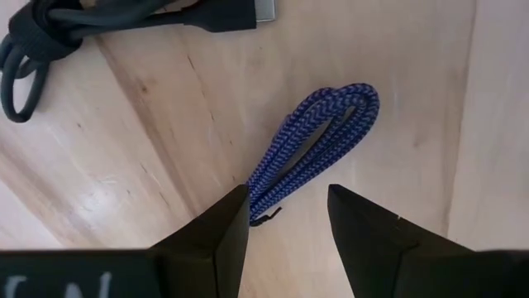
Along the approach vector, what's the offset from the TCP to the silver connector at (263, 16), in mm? 11
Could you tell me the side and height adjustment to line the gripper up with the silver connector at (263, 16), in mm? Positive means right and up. (-11, +68)
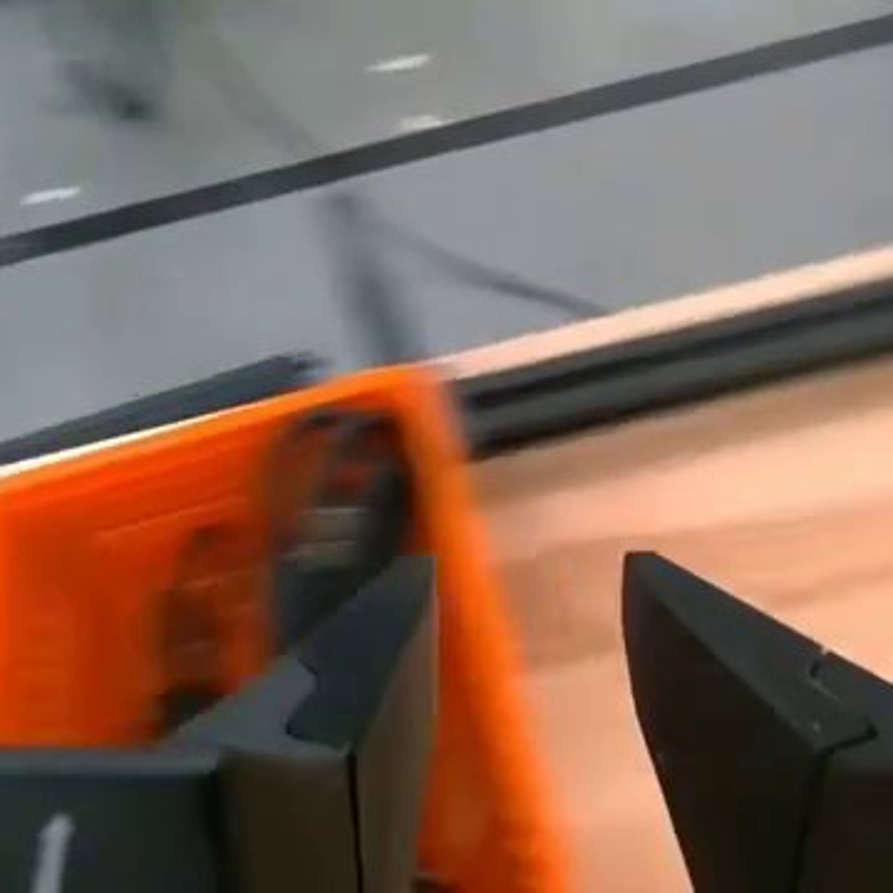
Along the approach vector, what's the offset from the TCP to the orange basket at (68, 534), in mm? 82
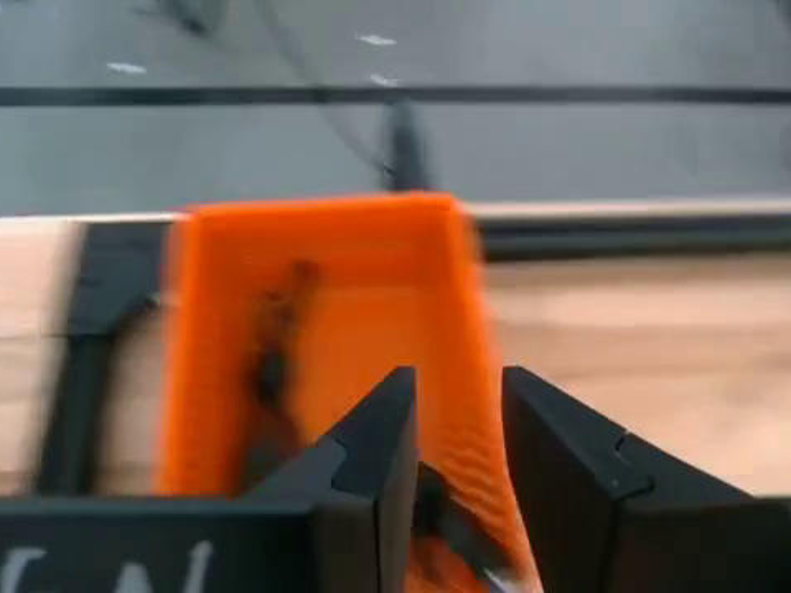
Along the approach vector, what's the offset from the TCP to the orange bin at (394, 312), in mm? 143
